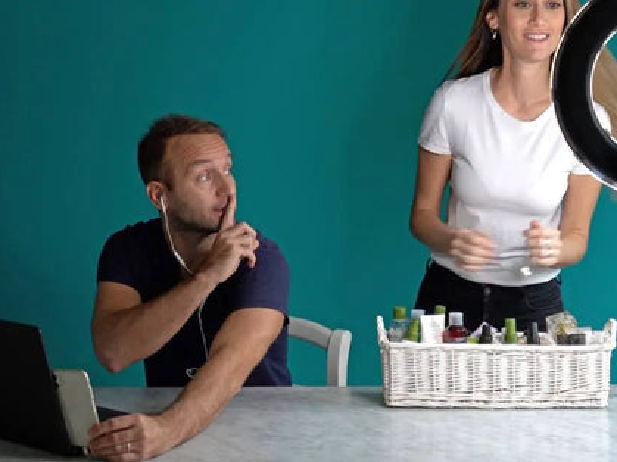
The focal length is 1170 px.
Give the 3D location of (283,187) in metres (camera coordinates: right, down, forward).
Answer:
(-0.07, -0.13, 3.39)

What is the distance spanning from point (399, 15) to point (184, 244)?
3.82 ft

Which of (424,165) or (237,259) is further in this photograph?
(424,165)

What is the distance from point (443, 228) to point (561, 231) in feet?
0.90

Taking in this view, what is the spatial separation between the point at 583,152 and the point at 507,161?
131 cm

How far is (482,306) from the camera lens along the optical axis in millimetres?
2654

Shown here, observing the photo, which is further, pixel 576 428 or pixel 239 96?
pixel 239 96

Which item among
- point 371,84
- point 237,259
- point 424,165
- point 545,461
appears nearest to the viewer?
point 545,461

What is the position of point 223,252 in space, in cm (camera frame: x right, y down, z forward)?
(-17, 4, 229)

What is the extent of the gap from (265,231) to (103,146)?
1.72 feet

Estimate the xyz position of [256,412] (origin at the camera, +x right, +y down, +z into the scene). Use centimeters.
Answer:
(-9, 32, 208)

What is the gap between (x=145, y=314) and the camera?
2323 mm

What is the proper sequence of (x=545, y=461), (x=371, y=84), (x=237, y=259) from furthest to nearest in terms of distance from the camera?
(x=371, y=84) → (x=237, y=259) → (x=545, y=461)

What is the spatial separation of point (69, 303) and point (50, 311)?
6 cm

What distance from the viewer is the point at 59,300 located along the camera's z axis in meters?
3.44

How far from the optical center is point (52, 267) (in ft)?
11.2

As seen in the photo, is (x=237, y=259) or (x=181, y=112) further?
(x=181, y=112)

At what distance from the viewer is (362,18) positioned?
3.33 metres

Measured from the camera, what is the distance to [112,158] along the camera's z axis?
11.1 feet

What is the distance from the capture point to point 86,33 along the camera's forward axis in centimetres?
336

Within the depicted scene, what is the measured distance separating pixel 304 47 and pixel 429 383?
1.54 metres

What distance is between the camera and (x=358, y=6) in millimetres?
3335

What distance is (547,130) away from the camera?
2630 millimetres
